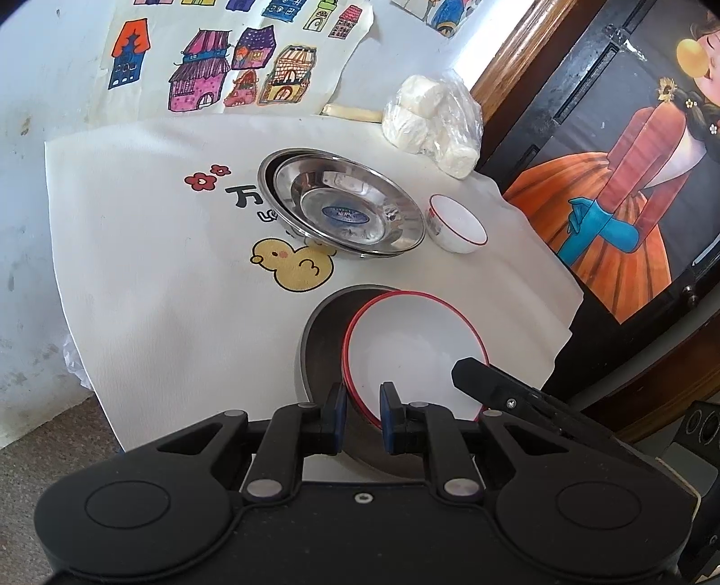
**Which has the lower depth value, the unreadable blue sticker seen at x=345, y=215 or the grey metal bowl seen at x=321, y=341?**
grey metal bowl

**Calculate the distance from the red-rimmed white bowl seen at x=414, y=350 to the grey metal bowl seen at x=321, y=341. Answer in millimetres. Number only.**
53

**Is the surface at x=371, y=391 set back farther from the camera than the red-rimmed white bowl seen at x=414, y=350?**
no

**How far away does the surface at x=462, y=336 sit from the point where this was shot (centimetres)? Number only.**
19

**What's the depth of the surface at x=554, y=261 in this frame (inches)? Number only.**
24

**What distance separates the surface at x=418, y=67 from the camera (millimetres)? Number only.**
554

